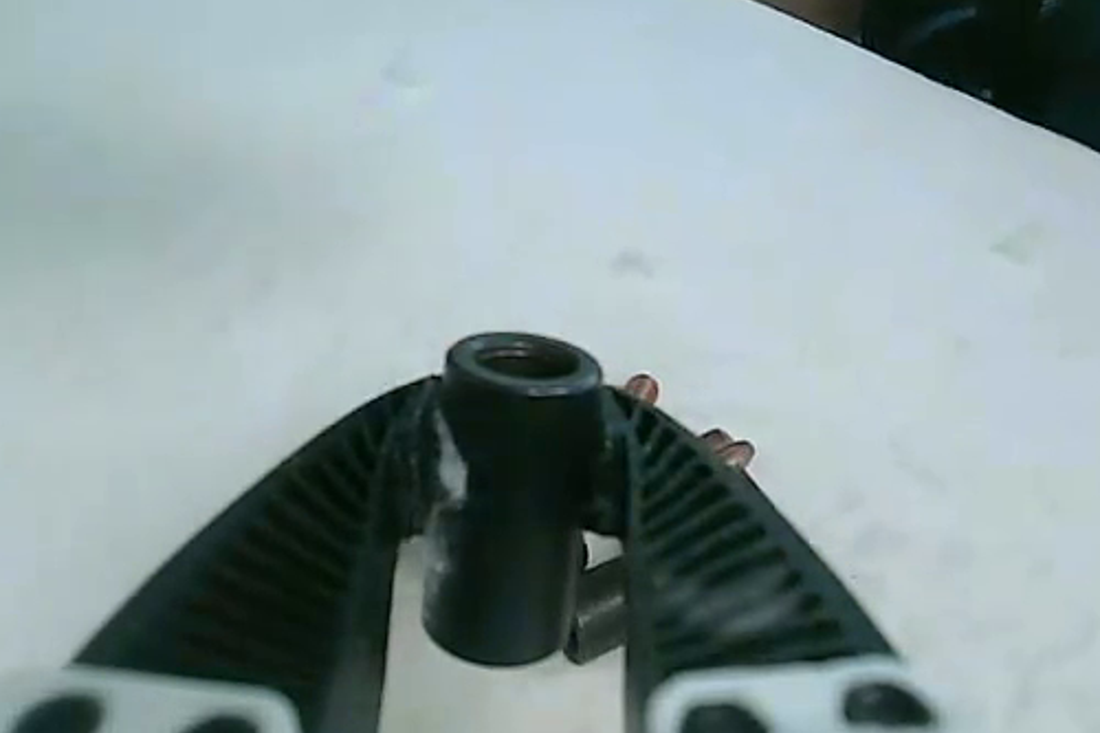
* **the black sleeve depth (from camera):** 0.122 m
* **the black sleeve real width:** 0.020 m
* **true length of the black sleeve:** 0.043 m
